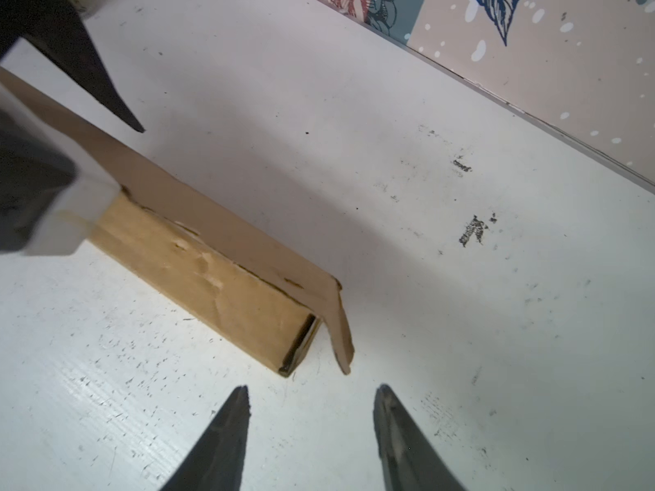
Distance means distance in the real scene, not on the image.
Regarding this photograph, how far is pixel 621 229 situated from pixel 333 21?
516mm

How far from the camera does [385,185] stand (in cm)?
36.7

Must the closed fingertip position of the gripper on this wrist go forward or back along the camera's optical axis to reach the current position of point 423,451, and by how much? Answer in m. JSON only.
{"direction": "back", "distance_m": 0.027}

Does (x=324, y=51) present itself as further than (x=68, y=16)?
Yes

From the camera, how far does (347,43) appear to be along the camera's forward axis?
0.449 metres

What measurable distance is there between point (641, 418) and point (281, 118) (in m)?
0.525

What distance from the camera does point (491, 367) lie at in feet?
1.009

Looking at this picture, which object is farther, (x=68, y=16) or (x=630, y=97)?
(x=630, y=97)

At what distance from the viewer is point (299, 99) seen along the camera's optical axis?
1.301 feet

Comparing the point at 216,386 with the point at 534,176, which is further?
the point at 534,176

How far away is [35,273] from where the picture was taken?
0.273 meters

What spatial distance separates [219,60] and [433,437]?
0.525 meters

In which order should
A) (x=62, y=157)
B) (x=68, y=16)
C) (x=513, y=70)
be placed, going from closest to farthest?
(x=62, y=157) → (x=68, y=16) → (x=513, y=70)

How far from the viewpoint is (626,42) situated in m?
0.364

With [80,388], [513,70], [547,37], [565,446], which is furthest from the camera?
[513,70]

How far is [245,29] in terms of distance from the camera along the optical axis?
43.0cm

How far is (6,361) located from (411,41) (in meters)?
0.671

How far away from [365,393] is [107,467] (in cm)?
23.8

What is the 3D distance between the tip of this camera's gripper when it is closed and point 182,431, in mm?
229

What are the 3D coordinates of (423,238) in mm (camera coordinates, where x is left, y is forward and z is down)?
(-118, 348, -8)

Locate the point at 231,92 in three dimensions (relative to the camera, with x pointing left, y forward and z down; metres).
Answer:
(0.137, 0.384, -0.205)

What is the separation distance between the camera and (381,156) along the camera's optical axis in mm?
381

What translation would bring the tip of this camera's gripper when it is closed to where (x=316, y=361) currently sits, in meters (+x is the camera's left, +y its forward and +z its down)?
(0.006, 0.190, 0.062)

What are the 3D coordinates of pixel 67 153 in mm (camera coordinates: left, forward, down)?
(71, 71, -23)

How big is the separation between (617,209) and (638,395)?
22.7 centimetres

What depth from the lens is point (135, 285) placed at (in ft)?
0.929

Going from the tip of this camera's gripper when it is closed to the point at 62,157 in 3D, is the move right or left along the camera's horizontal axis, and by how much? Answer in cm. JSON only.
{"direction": "left", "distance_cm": 6.4}
